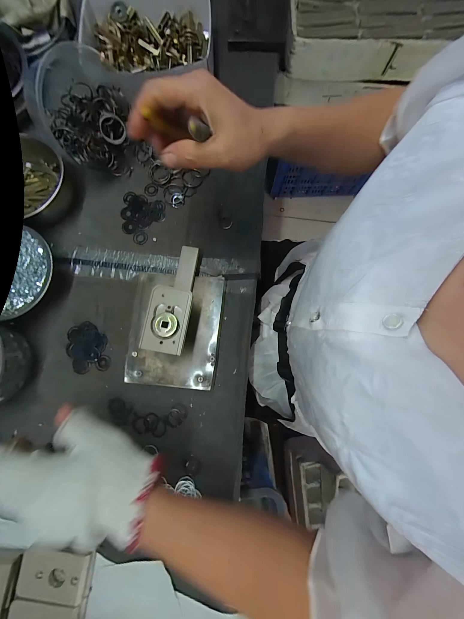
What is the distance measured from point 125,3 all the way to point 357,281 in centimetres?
56.3

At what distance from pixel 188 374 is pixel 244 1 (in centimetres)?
61.7

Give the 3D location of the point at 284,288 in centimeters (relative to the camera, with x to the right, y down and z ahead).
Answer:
(8.7, -3.6, 37.6)

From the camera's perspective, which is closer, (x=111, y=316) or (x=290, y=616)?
(x=290, y=616)

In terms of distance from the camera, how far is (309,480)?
573mm

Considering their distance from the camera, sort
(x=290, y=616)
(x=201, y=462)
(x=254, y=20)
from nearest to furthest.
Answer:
(x=290, y=616), (x=201, y=462), (x=254, y=20)

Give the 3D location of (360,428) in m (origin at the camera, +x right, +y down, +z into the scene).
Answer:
(0.100, 0.093, 0.176)

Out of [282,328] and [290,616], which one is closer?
[290,616]

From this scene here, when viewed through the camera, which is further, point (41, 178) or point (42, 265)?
point (41, 178)

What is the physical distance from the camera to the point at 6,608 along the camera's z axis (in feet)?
0.845

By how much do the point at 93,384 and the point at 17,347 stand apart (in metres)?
0.101

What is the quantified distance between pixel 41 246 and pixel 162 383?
0.246m

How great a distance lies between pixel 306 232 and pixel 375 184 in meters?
1.026

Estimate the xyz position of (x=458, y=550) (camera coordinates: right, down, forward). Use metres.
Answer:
(0.127, 0.135, 0.126)

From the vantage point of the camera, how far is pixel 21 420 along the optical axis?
1.020ft

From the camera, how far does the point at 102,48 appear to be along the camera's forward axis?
36.6cm

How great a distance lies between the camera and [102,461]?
20.4 centimetres

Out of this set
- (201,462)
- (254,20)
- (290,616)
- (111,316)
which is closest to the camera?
(290,616)

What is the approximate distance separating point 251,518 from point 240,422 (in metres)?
0.099

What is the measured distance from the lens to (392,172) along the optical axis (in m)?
0.189

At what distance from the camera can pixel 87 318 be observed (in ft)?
1.092

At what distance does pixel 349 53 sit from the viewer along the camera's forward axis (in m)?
0.580

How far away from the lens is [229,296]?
1.104 ft
